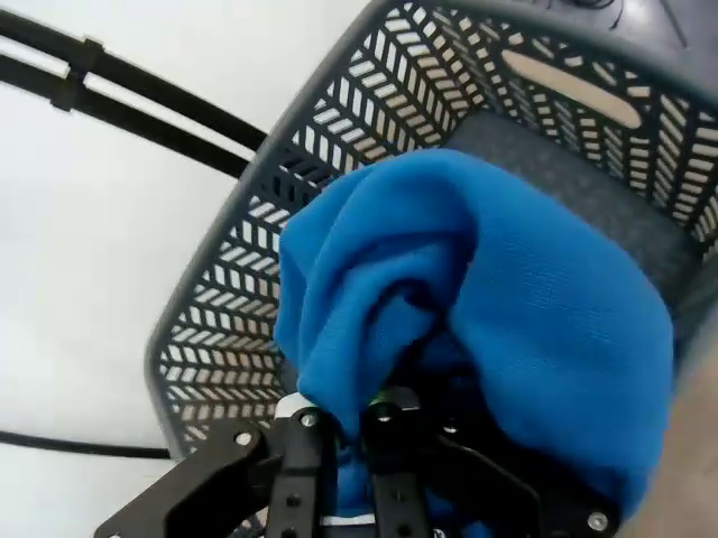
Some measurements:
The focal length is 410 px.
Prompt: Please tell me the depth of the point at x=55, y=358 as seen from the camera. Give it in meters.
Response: 0.586 m.

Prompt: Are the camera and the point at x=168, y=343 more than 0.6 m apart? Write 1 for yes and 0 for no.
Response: 0

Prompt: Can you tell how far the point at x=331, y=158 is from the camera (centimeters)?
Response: 25.4 cm.

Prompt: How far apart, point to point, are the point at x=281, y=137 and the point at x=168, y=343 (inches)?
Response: 6.4 in.

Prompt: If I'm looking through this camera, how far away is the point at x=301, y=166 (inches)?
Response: 9.7 in.

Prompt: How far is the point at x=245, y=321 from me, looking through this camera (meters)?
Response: 0.295 m.

